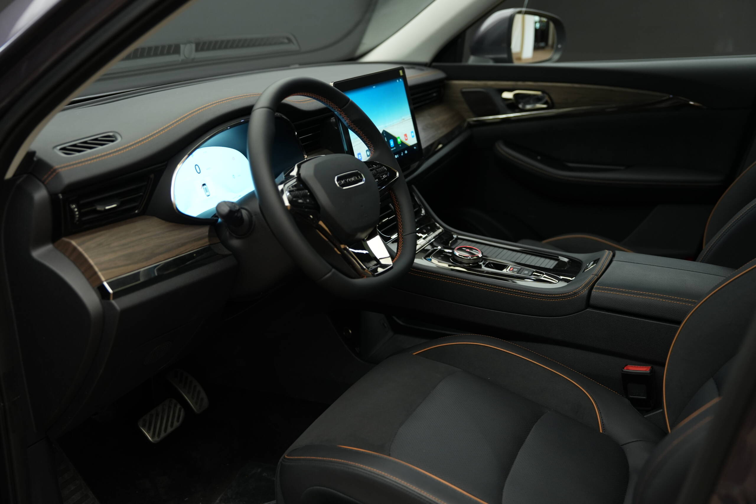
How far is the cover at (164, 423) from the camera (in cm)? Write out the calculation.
Edge pixels: (144, 434), (182, 406)
True size ≈ 9.3 cm
Size in pixels = √((182 - 144)² + (434 - 406)²) = 47 px
Focal length ≈ 800 px
Depth = focal length · true size / size in pixels = 800 · 9.3 / 47 = 158.3 cm
